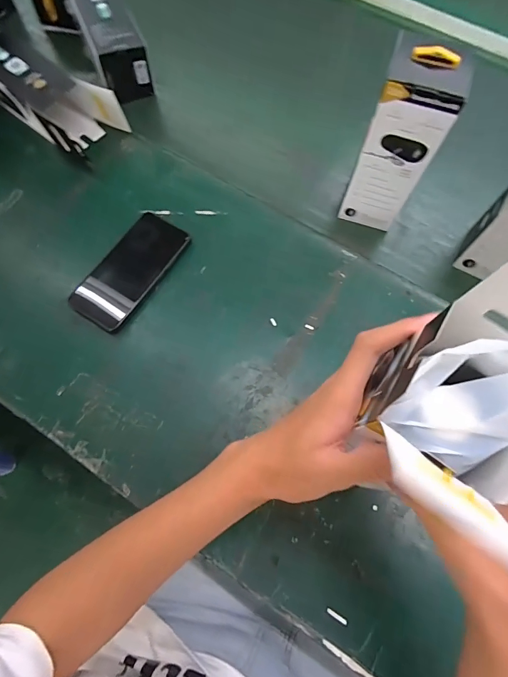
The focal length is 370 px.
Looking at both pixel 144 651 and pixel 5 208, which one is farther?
pixel 5 208

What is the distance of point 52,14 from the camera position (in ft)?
2.181

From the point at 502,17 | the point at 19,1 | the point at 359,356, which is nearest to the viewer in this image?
the point at 359,356

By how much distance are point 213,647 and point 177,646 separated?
0.038 meters

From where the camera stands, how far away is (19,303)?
45.9cm

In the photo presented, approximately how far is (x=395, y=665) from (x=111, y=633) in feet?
0.858

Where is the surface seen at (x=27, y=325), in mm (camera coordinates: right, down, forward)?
(-276, -16, 450)

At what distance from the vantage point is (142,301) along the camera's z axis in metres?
0.465

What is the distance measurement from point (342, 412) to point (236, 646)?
13.23 inches

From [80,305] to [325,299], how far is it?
30.9 centimetres

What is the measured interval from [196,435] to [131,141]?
45.4cm

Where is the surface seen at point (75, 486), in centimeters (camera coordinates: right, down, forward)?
(-52.9, 43.9, 109.7)

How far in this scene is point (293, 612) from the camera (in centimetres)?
36.2

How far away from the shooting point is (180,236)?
1.606ft

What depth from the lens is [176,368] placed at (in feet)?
1.454

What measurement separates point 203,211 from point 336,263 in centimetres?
20.0

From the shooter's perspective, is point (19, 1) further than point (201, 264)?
Yes

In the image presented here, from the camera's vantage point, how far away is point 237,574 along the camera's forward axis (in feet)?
1.219

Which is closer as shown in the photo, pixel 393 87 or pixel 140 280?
pixel 393 87

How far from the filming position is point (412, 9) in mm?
742

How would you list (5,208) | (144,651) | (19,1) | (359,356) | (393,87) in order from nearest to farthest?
(359,356) → (393,87) → (144,651) → (5,208) → (19,1)

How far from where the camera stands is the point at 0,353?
0.444m

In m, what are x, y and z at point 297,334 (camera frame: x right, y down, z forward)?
(0.054, -0.005, 0.462)
